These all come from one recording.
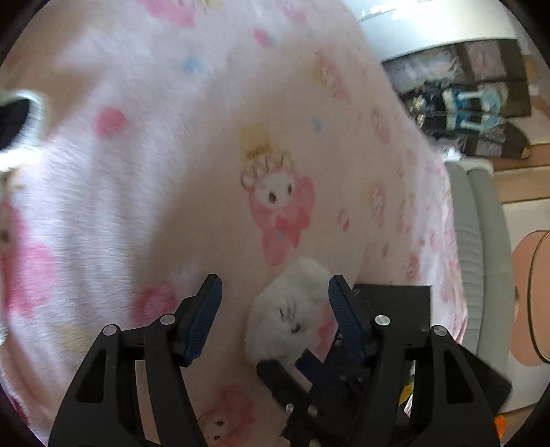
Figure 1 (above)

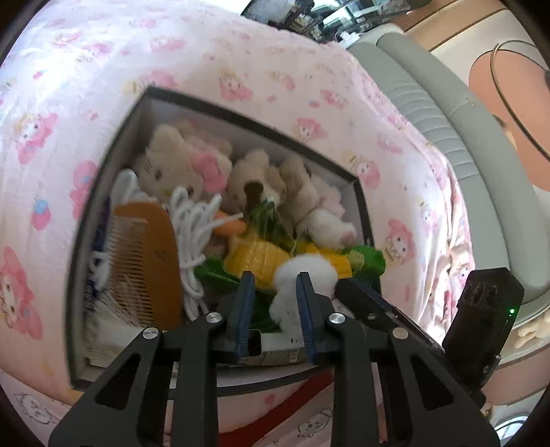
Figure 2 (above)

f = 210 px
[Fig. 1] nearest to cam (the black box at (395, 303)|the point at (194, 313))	The point at (194, 313).
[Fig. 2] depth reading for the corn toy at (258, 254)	16.2 centimetres.
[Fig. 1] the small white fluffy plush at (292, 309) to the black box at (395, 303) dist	13.8 centimetres.
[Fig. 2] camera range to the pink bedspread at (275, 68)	47.7 centimetres.
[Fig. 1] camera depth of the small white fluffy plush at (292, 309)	15.9 centimetres.
